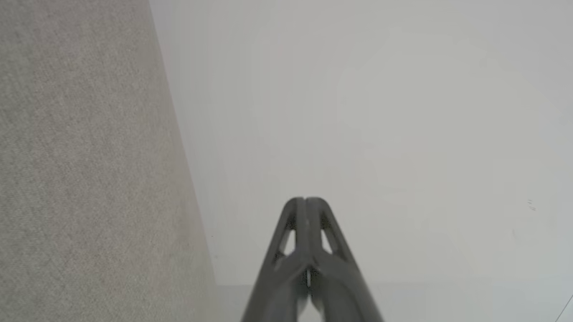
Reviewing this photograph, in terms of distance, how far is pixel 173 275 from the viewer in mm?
369

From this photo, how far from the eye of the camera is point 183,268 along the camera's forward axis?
397mm

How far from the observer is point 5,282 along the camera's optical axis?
0.561ft

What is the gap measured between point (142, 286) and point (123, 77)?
171 mm

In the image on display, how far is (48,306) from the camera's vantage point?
0.647ft

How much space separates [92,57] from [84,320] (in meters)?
0.17

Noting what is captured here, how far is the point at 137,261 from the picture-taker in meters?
0.29

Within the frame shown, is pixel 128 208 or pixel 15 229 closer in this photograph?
pixel 15 229

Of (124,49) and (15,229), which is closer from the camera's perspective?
(15,229)

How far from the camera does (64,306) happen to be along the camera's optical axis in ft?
0.68

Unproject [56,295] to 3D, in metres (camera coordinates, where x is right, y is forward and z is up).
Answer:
(-0.129, 0.203, -0.075)

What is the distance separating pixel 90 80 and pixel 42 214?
0.09m

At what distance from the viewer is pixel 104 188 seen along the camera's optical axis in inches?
9.85

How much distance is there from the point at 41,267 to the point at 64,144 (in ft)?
0.23

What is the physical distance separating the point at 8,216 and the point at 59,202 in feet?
0.11

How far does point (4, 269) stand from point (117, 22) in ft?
0.63

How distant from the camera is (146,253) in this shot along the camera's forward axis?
1.019 ft

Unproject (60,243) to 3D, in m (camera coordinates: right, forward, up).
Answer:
(-0.129, 0.207, -0.047)

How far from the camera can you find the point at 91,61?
241 mm

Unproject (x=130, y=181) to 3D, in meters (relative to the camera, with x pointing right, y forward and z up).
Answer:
(-0.124, 0.287, -0.015)
